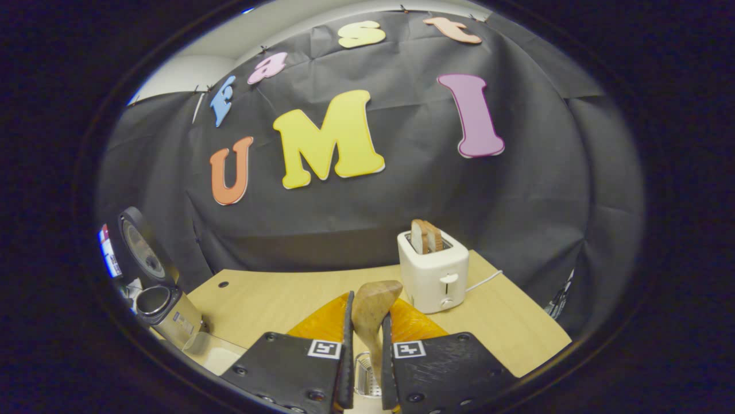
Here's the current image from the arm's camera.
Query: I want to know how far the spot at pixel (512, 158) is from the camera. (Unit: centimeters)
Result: Roughly 39.9 centimeters
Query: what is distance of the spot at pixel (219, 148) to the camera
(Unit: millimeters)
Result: Roughly 656 millimeters
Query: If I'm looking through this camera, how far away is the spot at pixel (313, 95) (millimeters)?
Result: Roughly 486 millimeters
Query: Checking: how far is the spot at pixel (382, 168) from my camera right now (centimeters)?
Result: Roughly 50.3 centimeters
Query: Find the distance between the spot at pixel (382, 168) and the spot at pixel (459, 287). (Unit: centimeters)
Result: Roughly 39.3 centimeters
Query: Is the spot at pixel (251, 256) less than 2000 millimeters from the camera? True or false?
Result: True
